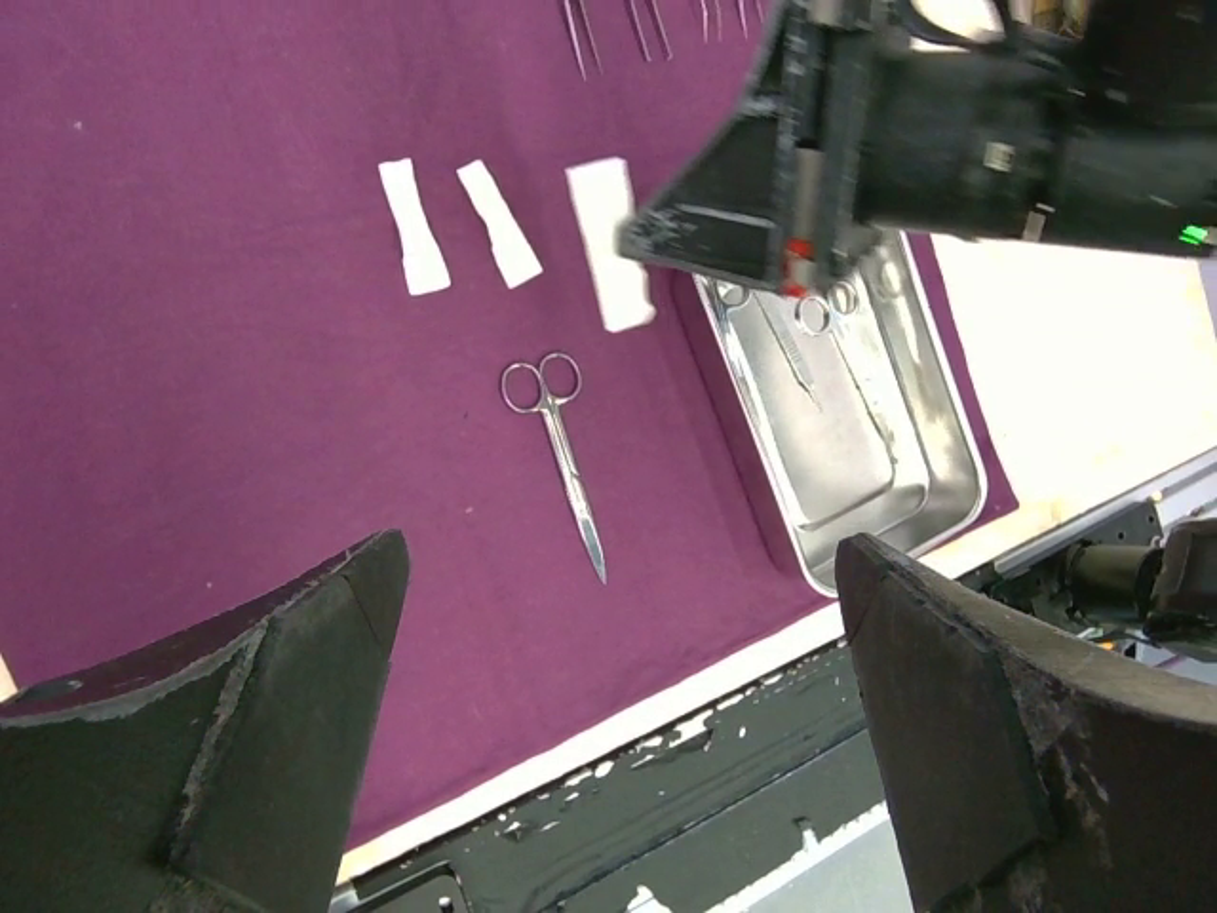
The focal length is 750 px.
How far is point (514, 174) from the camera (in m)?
0.435
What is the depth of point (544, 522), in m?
0.434
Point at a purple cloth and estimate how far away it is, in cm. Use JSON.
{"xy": [234, 398], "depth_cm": 37.7}
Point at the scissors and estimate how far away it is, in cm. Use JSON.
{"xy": [552, 400], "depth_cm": 43.8}
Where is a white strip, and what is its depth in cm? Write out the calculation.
Location: (518, 261)
Opposite edges: (468, 164), (526, 280)
Span in the image = sqrt((526 - 468)**2 + (280 - 164)**2) = 130 px
Real span ~ 7.2 cm
Distance = focal length * real span / span in the image = 750 * 7.2 / 130 = 41.5 cm
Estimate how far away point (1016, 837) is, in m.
0.082
